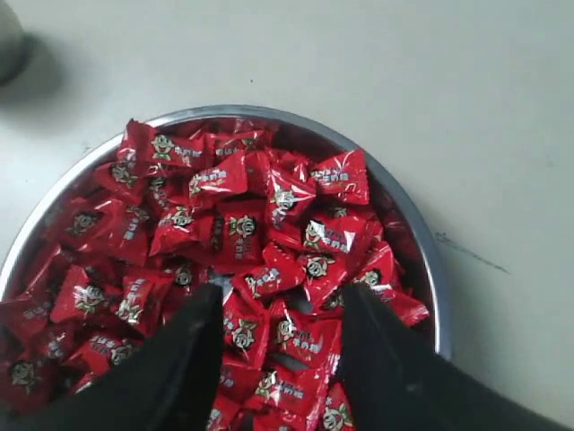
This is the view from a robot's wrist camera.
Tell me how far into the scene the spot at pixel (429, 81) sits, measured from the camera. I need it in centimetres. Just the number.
29.3
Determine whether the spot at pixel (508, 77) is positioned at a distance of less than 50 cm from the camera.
Yes.
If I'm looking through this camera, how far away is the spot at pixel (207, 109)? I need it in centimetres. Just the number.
26.3
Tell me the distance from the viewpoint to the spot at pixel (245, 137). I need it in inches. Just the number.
10.1
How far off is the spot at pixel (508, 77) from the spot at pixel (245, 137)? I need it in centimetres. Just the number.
17.4
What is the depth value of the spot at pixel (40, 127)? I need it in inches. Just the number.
12.4
